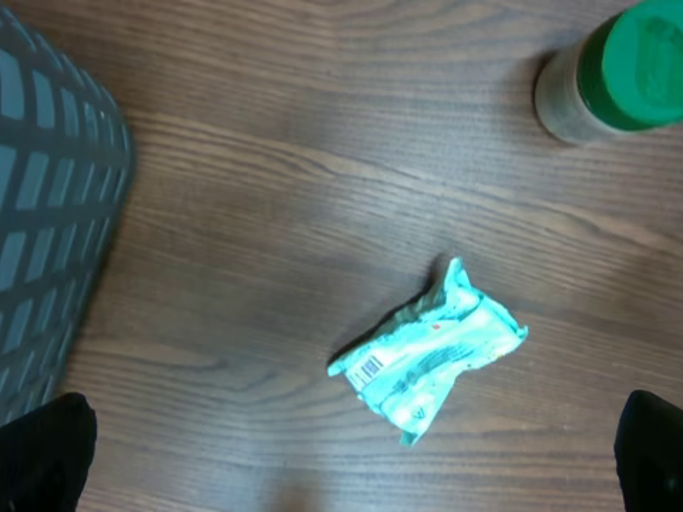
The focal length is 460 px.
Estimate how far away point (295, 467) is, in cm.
35.3
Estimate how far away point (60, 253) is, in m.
0.230
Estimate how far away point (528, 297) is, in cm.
33.8
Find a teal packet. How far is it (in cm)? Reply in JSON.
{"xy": [450, 333], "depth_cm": 31.1}
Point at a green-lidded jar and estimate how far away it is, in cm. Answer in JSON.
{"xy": [625, 84], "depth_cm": 23.9}
